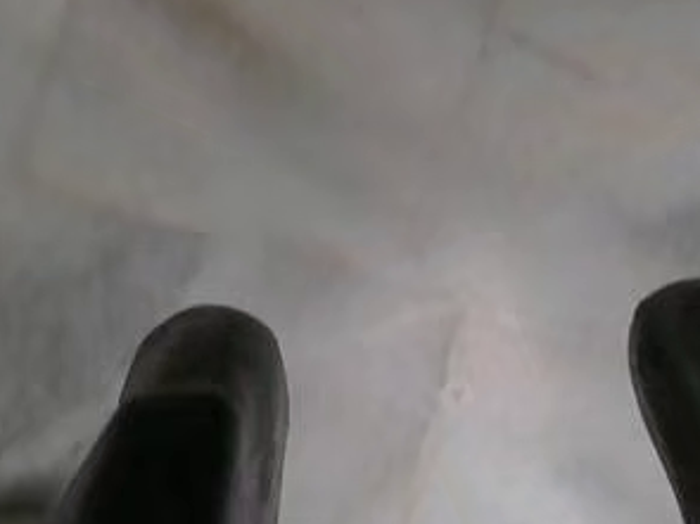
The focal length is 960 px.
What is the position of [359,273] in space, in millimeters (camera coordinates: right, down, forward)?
(7, 9, 666)

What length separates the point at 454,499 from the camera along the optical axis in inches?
25.80

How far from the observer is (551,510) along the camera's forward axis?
662mm

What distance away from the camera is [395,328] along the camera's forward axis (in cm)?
66.4

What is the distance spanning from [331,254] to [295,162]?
0.069 m

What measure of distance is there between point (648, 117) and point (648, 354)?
64.0 cm

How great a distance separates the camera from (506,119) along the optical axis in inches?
27.13

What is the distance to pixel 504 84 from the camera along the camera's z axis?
692 mm

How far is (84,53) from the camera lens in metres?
0.665

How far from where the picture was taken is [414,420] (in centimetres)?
65.9

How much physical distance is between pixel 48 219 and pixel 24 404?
125mm

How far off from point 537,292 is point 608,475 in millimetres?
140

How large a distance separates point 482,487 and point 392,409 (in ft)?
0.277

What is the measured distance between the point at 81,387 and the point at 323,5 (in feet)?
1.025

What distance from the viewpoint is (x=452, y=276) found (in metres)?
0.672

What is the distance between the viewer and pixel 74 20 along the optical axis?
0.667 metres

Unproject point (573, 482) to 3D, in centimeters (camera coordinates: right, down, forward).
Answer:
(15.9, 15.7, 66.6)

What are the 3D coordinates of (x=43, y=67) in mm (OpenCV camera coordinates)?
(-207, -131, 661)
